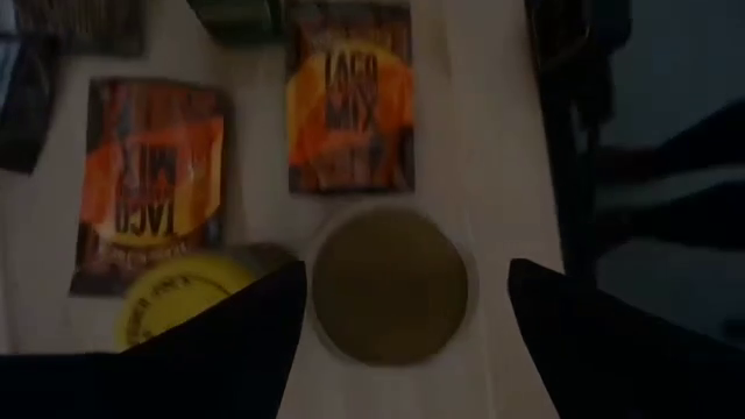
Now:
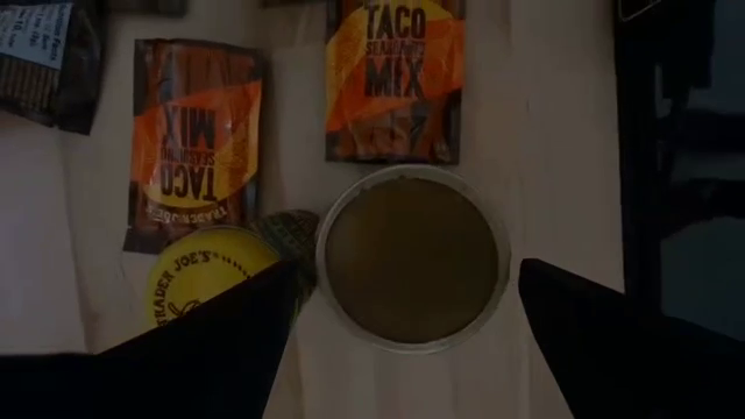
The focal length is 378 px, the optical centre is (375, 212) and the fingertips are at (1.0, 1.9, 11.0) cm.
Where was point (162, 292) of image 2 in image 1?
[137, 321]
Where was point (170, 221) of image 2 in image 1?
[125, 260]
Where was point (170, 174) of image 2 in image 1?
[126, 211]
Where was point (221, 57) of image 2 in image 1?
[182, 95]
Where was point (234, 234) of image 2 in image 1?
[214, 257]
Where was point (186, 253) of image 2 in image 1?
[164, 278]
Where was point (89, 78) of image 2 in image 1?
[36, 115]
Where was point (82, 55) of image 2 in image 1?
[29, 92]
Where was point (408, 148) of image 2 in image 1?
[368, 178]
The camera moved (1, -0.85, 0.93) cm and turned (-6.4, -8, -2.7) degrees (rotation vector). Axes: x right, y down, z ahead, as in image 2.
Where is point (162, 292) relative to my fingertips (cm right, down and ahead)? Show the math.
Match in image 1: (137, 321)
Lens distortion: small
Without the rotation = (137, 321) rotated by (6.4, 8, 2.7) degrees = (206, 261)
Parallax in x = 206 - 162 = 44 px
Pixels from centre = 206 - 375 = -169 px
Depth = (focal length * move right - pixels from centre * move ahead) / parallax = (378 * 1 - (-169) * 0.93) / 44 = (378 - (-157.17)) / 44 = 535.17 / 44 = 12.2 cm
Right of the camera = (x - centre x) * depth / focal length = (162 - 375) * 12.2 / 378 = -6.9 cm
Down from the camera = (y - centre y) * depth / focal length = (292 - 212) * 12.2 / 378 = 2.6 cm
From the fingertips = (right, down, depth) - fingertips = (-6.9, 2.6, 12.2) - (1.0, 1.9, 11.0) = (-7.9, 0.7, 1.2) cm
Between the fingers? no
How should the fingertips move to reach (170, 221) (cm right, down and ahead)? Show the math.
Match in image 1: (125, 260)
Lens distortion: small
Without the rotation = (125, 260) rotated by (6.4, 8, 2.7) degrees = (195, 206)
Parallax in x = 195 - 170 = 25 px
Pixels from centre = 195 - 375 = -180 px
Depth = (focal length * move right - pixels from centre * move ahead) / parallax = (378 * 1 - (-180) * 0.93) / 25 = (378 - (-167.4)) / 25 = 545.4 / 25 = 21.8 cm
Right of the camera = (x - centre x) * depth / focal length = (170 - 375) * 21.8 / 378 = -11.8 cm
Down from the camera = (y - centre y) * depth / focal length = (221 - 212) * 21.8 / 378 = 0.5 cm
From the fingertips = (right, down, depth) - fingertips = (-11.8, 0.5, 21.8) - (1.0, 1.9, 11.0) = (-12.8, -1.4, 10.8) cm
Between the fingers? no
